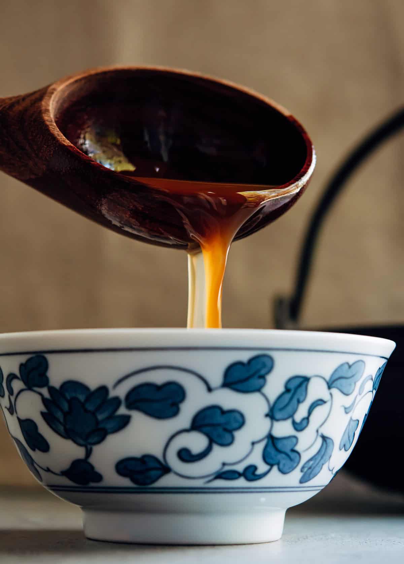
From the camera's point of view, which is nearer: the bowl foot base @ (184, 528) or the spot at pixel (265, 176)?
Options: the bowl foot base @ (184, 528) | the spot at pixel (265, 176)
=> the bowl foot base @ (184, 528)
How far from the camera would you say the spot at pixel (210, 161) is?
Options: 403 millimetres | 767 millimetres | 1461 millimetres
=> 403 millimetres
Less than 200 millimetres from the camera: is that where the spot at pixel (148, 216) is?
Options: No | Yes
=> No
